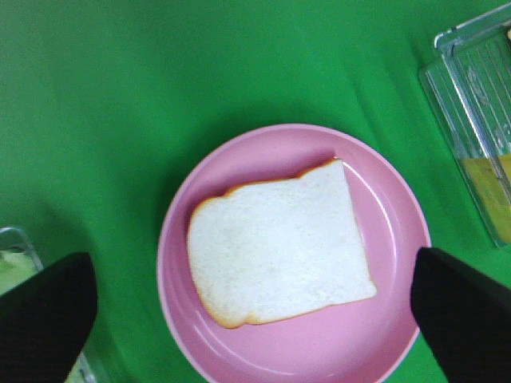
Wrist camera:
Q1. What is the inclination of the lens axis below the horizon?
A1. 79 deg.

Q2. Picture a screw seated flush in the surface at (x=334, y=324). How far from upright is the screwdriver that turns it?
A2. 6 deg.

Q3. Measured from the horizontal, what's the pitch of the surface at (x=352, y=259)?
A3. 1 deg.

